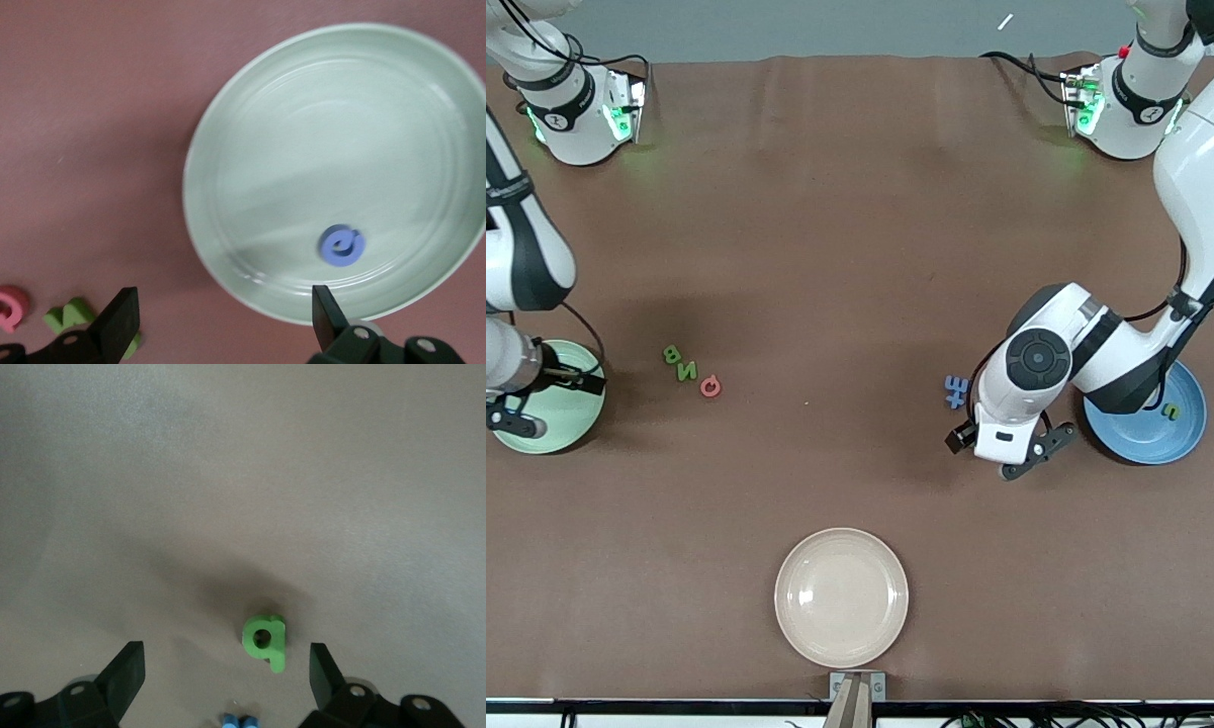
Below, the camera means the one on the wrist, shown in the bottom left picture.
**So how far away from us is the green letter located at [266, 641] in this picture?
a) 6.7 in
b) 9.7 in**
a) 6.7 in

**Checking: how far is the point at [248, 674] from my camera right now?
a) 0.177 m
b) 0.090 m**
a) 0.177 m

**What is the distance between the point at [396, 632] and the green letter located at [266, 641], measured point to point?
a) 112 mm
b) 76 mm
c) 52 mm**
b) 76 mm

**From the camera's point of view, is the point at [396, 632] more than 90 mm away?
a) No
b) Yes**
b) Yes

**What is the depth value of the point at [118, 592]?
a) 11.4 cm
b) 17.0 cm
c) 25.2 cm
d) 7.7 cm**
b) 17.0 cm

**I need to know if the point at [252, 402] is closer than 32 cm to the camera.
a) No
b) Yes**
b) Yes

